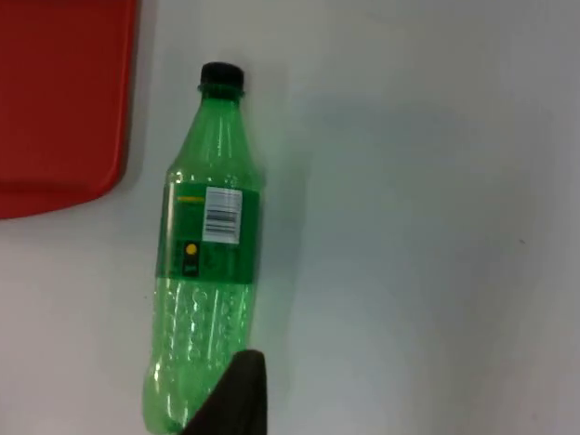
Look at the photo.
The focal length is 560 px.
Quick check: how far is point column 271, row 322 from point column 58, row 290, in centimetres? about 16.1 cm
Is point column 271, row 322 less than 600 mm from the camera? yes
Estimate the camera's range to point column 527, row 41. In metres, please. about 0.403 m
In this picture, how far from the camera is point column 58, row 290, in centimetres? about 42.0 cm
